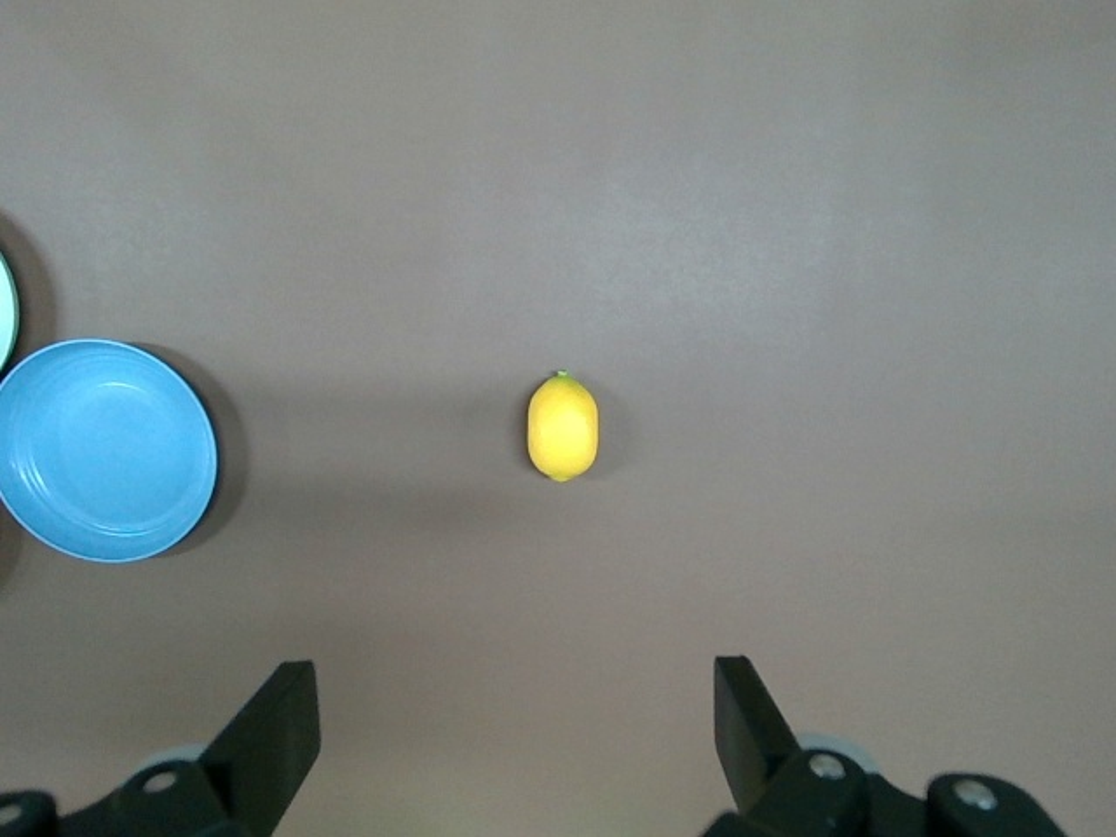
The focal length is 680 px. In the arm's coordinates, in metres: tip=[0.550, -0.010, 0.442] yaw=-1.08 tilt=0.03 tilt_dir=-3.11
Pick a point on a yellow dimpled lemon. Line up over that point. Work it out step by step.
Yellow dimpled lemon: at (564, 408)
Going straight down, the gripper lands at: (550, 426)
Offset right in the picture ≈ 0.011 m
Offset up in the picture ≈ 0.014 m
Picture right, in the arm's axes = (cos(yaw), sin(yaw)) = (cos(-1.08), sin(-1.08)) = (0.471, -0.882)
Picture up, in the arm's axes = (-sin(yaw), cos(yaw)) = (0.882, 0.471)
Move = offset right * picture right + offset up * picture up = 0.011 * (0.471, -0.882) + 0.014 * (0.882, 0.471) = (0.018, -0.003) m
Target = tip + move = (0.550, -0.010) + (0.018, -0.003) = (0.568, -0.013) m
Length of the move = sqrt(0.018^2 + (-0.003)^2) = 0.018 m
Lined up to begin with (within 0.02 m)? 0.018 < 0.02, so yes
